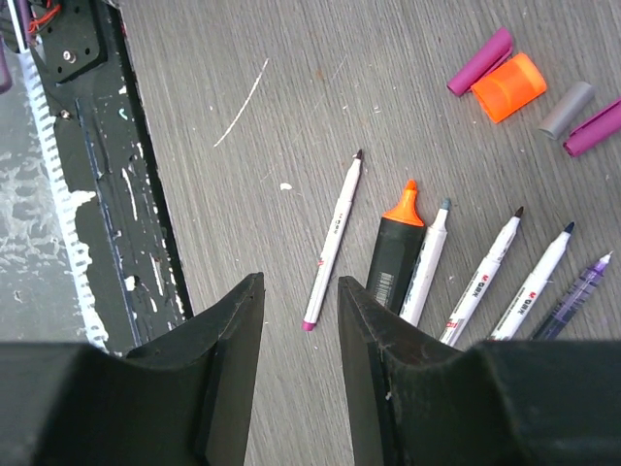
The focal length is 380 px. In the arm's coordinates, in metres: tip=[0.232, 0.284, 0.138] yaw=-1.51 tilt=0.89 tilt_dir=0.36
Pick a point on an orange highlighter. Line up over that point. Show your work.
Orange highlighter: at (402, 227)
Where the gripper would land: (365, 256)
Gap right in the picture: about 0.027 m
Gap up in the picture: about 0.020 m
Picture right, in the arm's axes = (cos(yaw), sin(yaw)) = (cos(-1.51), sin(-1.51)) = (0.061, -0.998)
Picture up, in the arm's axes = (-sin(yaw), cos(yaw)) = (0.998, 0.061)
Move = gap right * picture right + gap up * picture up = 0.027 * (0.061, -0.998) + 0.020 * (0.998, 0.061) = (0.022, -0.026) m
Target = tip + move = (0.232, 0.284) + (0.022, -0.026) = (0.254, 0.258) m
Distance to move = sqrt(0.022^2 + (-0.026)^2) = 0.034 m
Lined up before the move (within 0.02 m)? 0.034 >= 0.02, so no
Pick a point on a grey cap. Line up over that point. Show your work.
Grey cap: at (580, 92)
Where the gripper would land: (365, 256)
Gap right in the picture: about 0.122 m
Gap up in the picture: about 0.094 m
Picture right, in the arm's axes = (cos(yaw), sin(yaw)) = (cos(-1.51), sin(-1.51)) = (0.061, -0.998)
Picture up, in the arm's axes = (-sin(yaw), cos(yaw)) = (0.998, 0.061)
Move = gap right * picture right + gap up * picture up = 0.122 * (0.061, -0.998) + 0.094 * (0.998, 0.061) = (0.101, -0.116) m
Target = tip + move = (0.232, 0.284) + (0.101, -0.116) = (0.333, 0.168) m
Distance to move = sqrt(0.101^2 + (-0.116)^2) = 0.154 m
Lined up before the move (within 0.02 m)? 0.154 >= 0.02, so no
